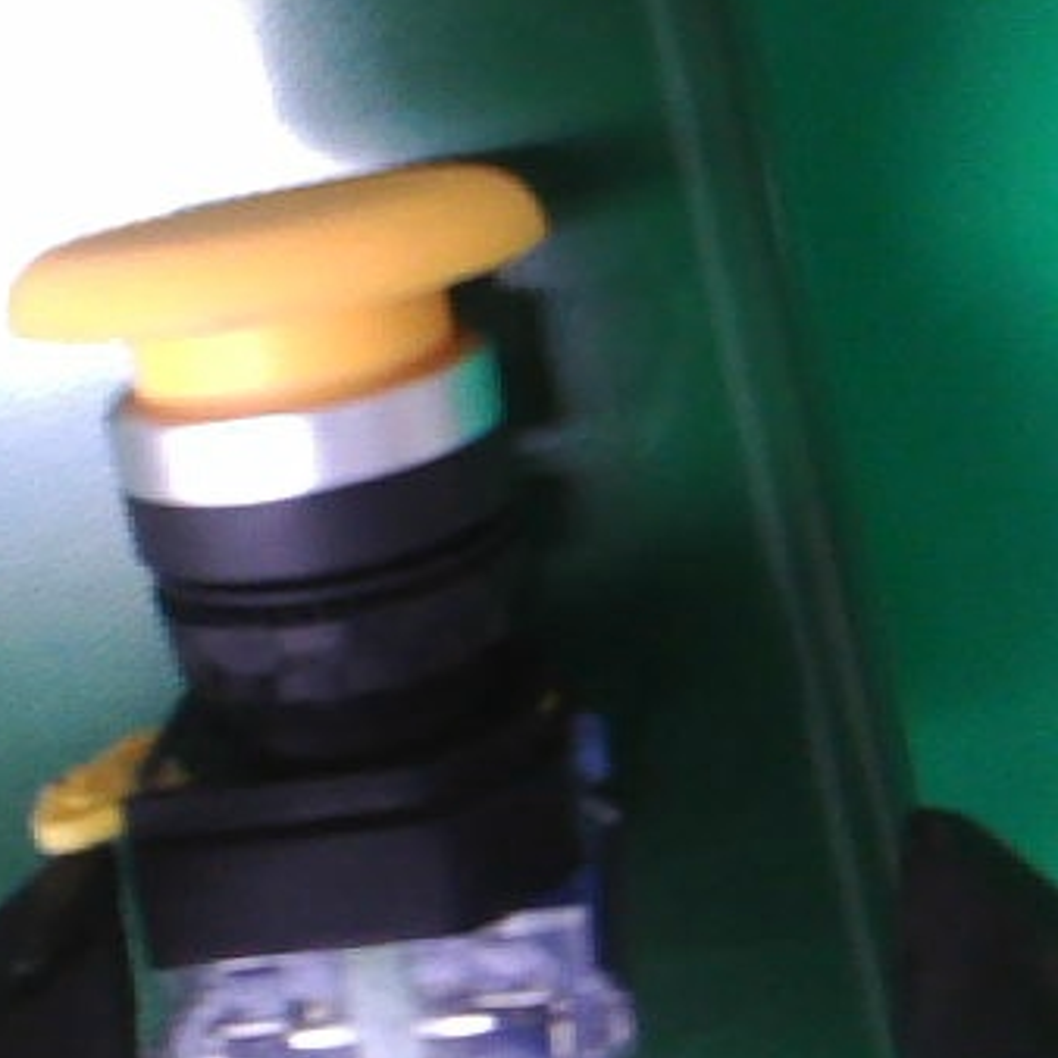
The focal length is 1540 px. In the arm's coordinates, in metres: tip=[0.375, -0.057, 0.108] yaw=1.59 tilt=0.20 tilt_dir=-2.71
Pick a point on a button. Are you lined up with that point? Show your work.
Button: pixel (323, 724)
Where the gripper would land: (540, 945)
Error right in the picture: about -0.016 m
Error up in the picture: about 0.018 m
Picture right, in the arm's axes = (cos(yaw), sin(yaw)) = (cos(1.59), sin(1.59)) = (-0.019, 1.000)
Picture up, in the arm's axes = (-sin(yaw), cos(yaw)) = (-1.000, -0.019)
Move = error right * picture right + error up * picture up = -0.016 * (-0.019, 1.000) + 0.018 * (-1.000, -0.019) = (-0.018, -0.016) m
Target = tip + move = (0.375, -0.057) + (-0.018, -0.016) = (0.357, -0.073) m
Length of the move = sqrt((-0.018)^2 + (-0.016)^2) = 0.024 m
Lined up (within 0.02 m)? 0.024 >= 0.02, so no
